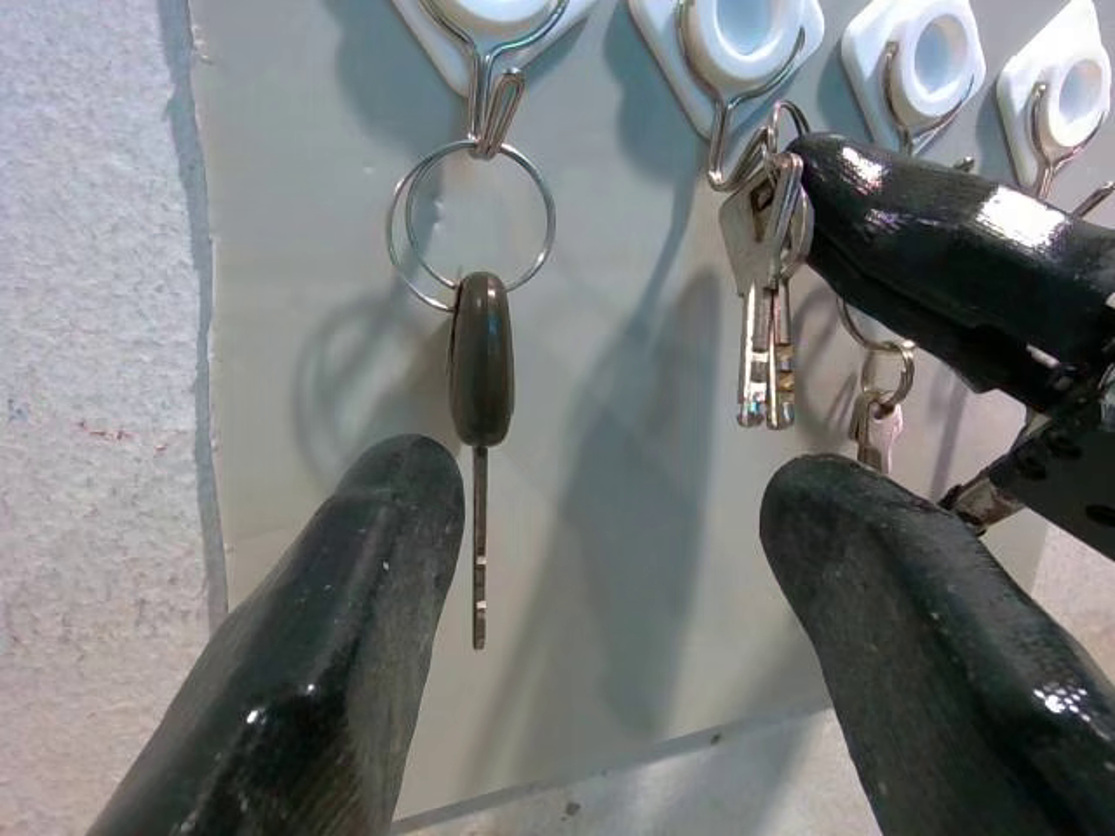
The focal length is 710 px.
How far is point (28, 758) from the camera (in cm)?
14.8
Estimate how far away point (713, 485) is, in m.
0.199
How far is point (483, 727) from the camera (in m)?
0.190
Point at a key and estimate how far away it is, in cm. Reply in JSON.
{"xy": [877, 425], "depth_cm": 21.1}
